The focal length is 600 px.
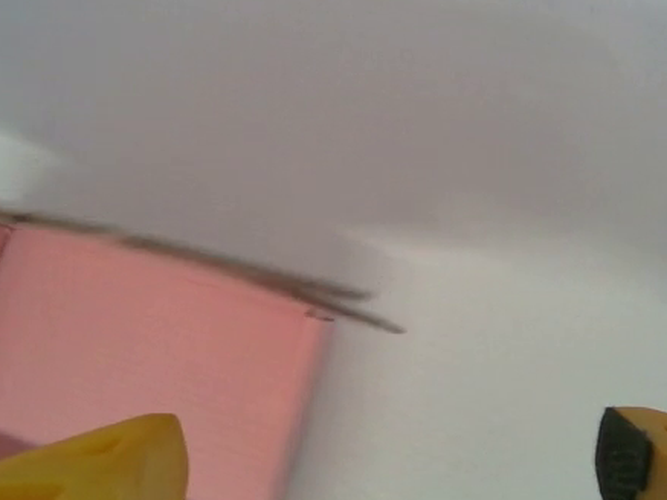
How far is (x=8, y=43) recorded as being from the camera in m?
0.279

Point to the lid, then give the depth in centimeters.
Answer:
(176,250), 24.8 centimeters

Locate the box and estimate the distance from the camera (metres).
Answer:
(132, 340), 0.247 metres

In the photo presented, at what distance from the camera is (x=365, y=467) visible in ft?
0.729

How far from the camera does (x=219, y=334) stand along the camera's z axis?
0.788 ft

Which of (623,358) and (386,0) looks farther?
(386,0)

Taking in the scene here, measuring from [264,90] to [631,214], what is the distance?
155mm

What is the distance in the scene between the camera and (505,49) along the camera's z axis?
0.764 ft

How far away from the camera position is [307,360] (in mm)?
232

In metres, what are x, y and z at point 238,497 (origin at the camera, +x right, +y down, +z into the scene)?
(-0.035, 0.092, 0.230)

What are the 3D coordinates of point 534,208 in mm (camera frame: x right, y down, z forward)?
(77, -16, 222)

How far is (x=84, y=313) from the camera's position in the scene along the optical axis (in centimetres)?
25.2

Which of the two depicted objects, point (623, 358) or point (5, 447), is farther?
point (5, 447)

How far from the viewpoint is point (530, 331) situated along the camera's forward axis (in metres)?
0.217

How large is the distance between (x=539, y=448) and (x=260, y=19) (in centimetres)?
20.6

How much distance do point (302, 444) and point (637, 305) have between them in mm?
134

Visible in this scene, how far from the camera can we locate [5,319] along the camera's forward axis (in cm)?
25.9

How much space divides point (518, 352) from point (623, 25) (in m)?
0.138
